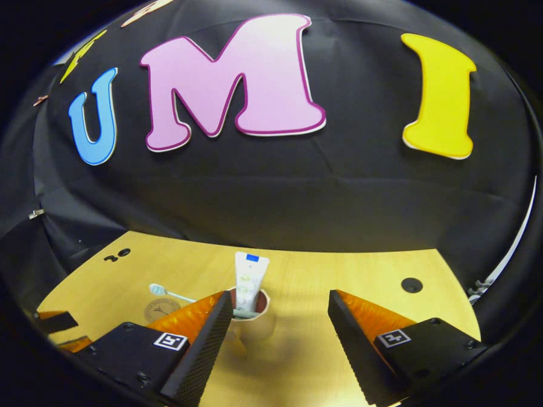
The surface at (213,86) lies at roughly 11 inches from the camera.
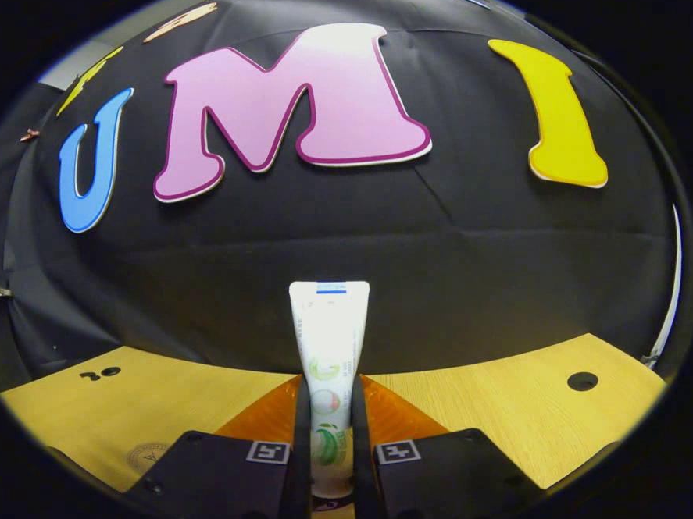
The surface at (418,250) lies at roughly 11 inches from the camera.
